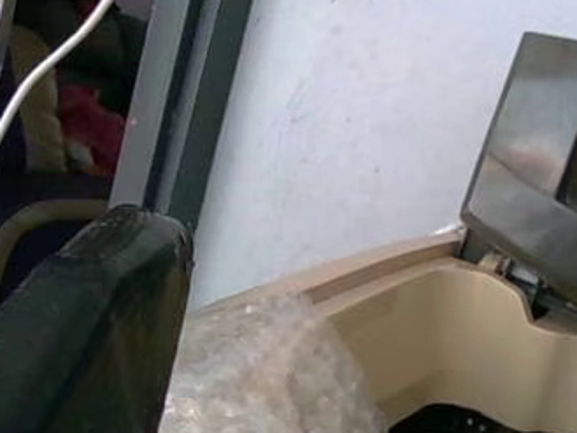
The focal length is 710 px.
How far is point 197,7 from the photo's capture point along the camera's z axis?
76.7 cm

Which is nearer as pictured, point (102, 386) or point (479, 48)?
point (102, 386)

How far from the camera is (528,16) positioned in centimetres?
61.7

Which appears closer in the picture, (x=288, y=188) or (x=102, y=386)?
(x=102, y=386)

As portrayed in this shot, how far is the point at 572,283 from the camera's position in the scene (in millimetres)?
446

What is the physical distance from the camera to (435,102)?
676mm

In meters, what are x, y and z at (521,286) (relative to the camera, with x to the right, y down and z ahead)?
(0.157, 0.047, 0.468)

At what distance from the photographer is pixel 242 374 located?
24.8cm

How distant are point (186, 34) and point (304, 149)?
17.6cm

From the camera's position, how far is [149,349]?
0.281 feet

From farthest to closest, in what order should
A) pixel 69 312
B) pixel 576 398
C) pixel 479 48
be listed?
pixel 479 48
pixel 576 398
pixel 69 312

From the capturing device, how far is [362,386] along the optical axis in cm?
28.2

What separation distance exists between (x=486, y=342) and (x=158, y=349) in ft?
1.321

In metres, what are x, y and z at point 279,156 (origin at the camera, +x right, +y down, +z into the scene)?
(-0.009, -0.066, 0.786)

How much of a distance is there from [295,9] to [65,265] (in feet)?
2.352

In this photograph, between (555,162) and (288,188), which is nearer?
(555,162)

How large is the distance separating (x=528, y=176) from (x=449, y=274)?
87 mm

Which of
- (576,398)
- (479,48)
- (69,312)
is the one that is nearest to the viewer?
(69,312)

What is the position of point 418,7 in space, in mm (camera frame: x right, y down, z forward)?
(125, -203, 676)

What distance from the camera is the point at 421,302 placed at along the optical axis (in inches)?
17.36

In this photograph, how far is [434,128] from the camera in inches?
26.74

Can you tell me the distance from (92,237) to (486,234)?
422 mm

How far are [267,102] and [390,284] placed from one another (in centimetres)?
42.6
